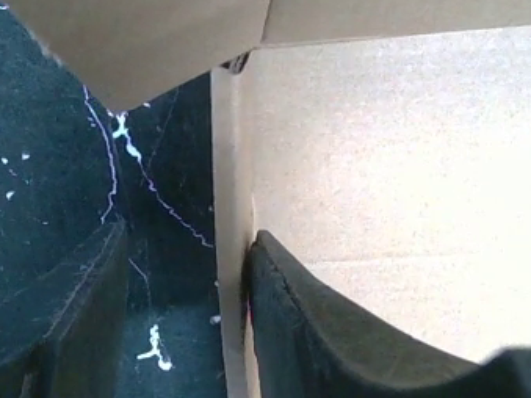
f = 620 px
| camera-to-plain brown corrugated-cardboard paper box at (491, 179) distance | 6 inches |
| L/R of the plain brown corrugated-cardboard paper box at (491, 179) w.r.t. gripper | Right |
